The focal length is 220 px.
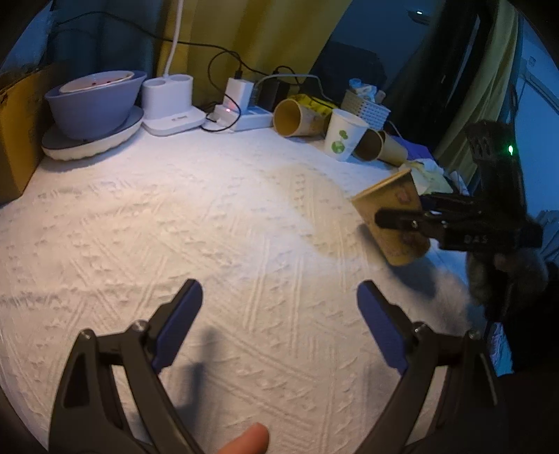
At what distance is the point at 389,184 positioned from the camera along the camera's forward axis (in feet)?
0.546

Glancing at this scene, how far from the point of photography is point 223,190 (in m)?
0.218

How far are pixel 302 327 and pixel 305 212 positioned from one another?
0.416 ft

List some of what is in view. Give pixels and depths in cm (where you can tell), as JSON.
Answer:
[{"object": "white power strip", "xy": [253, 116], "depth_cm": 33.9}, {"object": "plate", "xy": [95, 144]}, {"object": "white textured tablecloth", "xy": [196, 223], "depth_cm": 17.6}, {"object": "white cup", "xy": [344, 138], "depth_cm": 33.3}]

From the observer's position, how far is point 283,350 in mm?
127

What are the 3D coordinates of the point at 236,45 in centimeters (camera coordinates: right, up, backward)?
(-7.7, 33.4, -28.5)

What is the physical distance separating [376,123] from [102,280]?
0.590 m

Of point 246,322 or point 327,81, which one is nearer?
point 246,322

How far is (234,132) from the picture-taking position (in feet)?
1.071

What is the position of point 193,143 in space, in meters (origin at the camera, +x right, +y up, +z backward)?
(-0.118, 0.116, -0.268)

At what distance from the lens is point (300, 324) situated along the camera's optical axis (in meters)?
0.144

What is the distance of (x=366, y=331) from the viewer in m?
0.153

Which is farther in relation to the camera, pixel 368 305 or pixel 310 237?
pixel 310 237

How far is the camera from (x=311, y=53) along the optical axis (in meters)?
0.340

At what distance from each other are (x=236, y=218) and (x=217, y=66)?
0.294 meters

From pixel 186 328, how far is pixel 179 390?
48mm

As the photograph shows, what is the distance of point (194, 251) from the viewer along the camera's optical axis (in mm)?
158

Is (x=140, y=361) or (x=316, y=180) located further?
(x=316, y=180)
